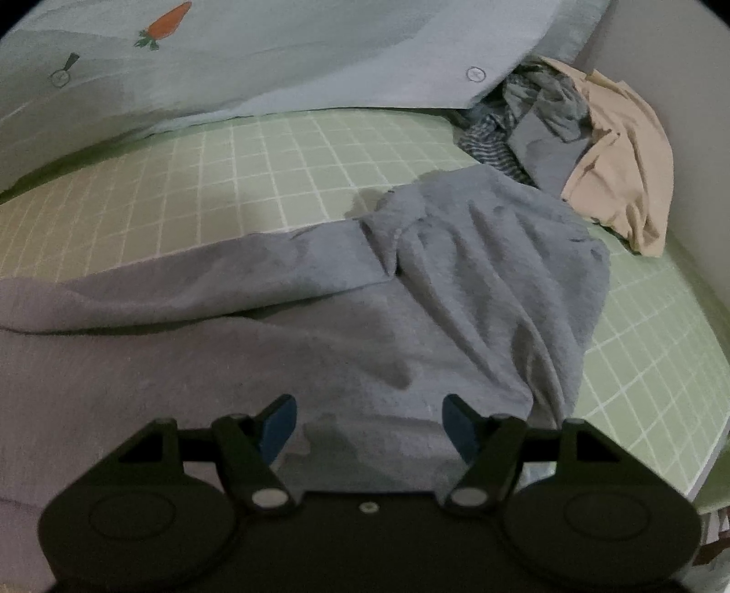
How far are the spot at (116, 148) and the spot at (512, 217) from each other, in inches? 20.1 in
The spot at (512, 217) is it farther from camera than the spot at (116, 148)? Answer yes or no. No
From the camera, how far is the spot at (365, 366), in inches? 8.1 in
I'd like to know which is nearer the camera: the spot at (309, 58) or the spot at (185, 265). The spot at (185, 265)
I'm checking: the spot at (651, 238) further than 7.1 in from the camera? Answer yes or no. Yes
